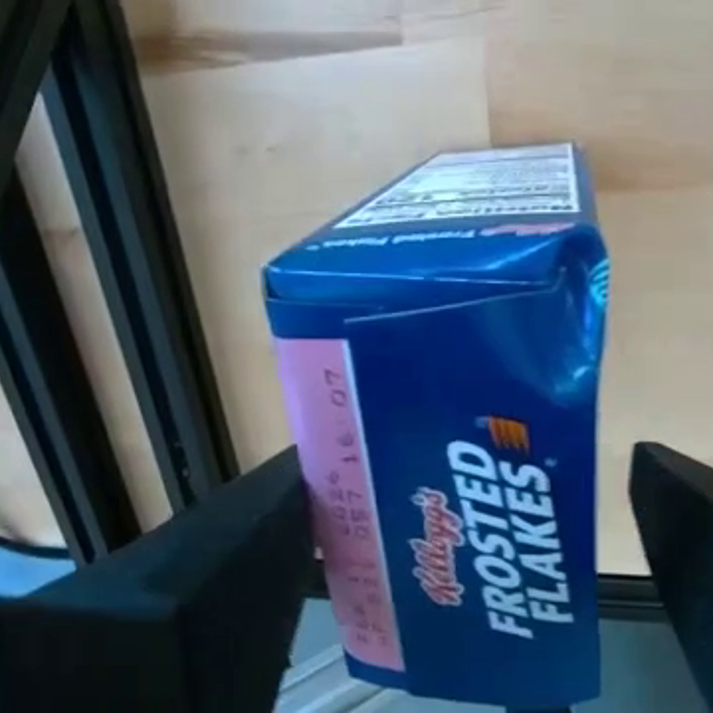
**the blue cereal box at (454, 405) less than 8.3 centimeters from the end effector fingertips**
yep

